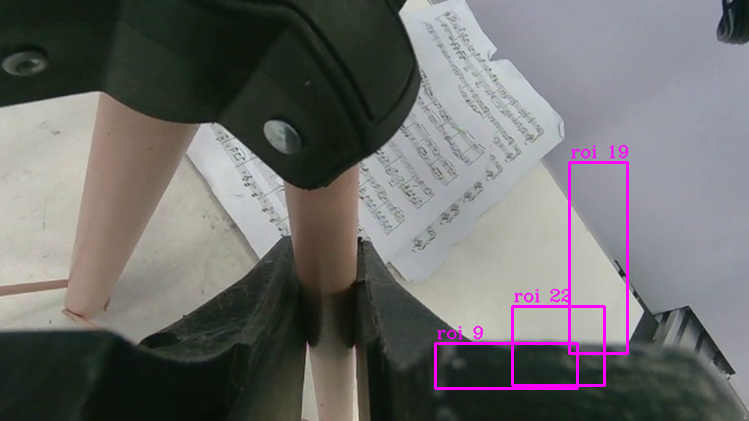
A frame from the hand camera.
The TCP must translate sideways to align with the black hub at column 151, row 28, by 1.4 cm to the left.
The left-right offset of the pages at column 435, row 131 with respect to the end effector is 8.8 cm to the right.
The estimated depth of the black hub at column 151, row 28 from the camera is 5.0 cm.
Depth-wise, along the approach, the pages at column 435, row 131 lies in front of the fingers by 26.4 cm.
